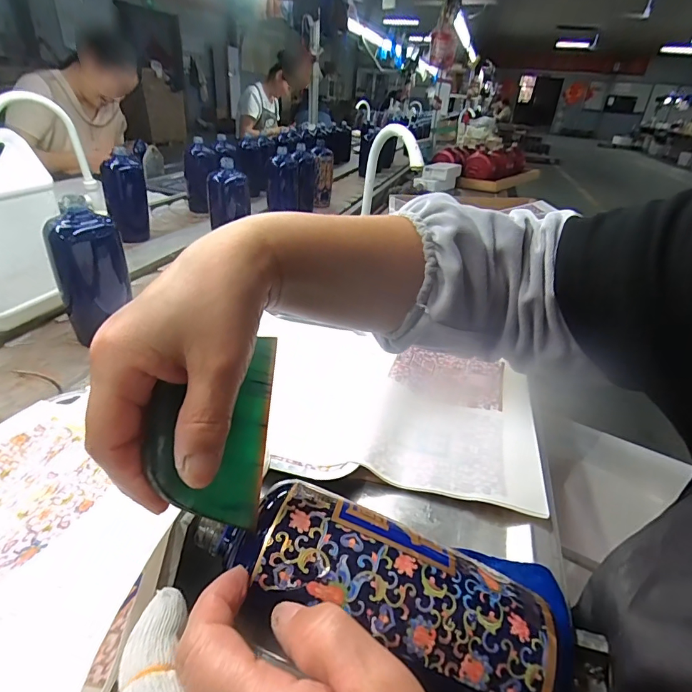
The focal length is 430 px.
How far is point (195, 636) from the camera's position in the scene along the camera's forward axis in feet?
0.51

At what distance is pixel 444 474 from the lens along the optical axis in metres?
0.42

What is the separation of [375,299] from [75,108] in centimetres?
189.6

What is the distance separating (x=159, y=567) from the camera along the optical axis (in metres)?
0.22

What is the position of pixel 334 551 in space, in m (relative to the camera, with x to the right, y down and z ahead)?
(-0.006, 0.100, 0.207)

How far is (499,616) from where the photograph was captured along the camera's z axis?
0.20 meters

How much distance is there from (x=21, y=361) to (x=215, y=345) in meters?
0.50

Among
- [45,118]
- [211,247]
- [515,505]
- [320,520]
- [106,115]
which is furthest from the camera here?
[106,115]

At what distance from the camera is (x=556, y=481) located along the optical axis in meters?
1.17

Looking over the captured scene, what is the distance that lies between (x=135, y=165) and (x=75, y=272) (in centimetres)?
48.6

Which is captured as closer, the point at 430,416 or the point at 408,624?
the point at 408,624

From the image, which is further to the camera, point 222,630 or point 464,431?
point 464,431

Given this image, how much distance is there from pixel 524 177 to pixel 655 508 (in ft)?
5.16

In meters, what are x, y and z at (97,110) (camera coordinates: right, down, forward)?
(-0.960, -0.910, 1.645)

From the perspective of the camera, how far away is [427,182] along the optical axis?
1.76 metres

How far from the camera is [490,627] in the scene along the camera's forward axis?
19.9 cm

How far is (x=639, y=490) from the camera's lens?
3.550 feet

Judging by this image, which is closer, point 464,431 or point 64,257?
point 464,431

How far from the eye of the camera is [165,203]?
123.1cm

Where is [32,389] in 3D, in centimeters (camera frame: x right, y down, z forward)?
(-36.8, 5.1, 49.9)

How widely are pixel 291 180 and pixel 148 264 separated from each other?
0.50 m

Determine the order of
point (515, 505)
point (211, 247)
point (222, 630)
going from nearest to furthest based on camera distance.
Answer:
point (222, 630)
point (211, 247)
point (515, 505)

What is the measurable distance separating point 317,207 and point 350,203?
0.14 m
